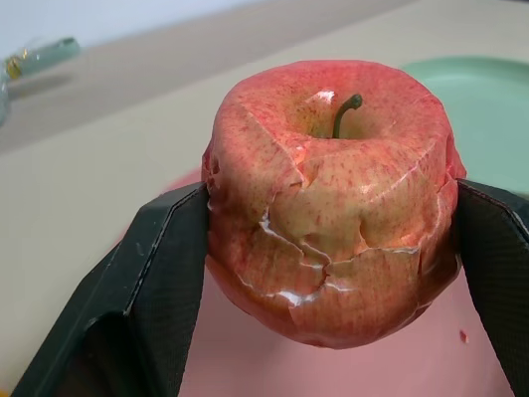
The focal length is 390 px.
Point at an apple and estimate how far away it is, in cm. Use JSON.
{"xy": [330, 197], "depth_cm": 7.5}
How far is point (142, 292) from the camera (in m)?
0.060
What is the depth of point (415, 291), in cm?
8.1
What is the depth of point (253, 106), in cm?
9.7
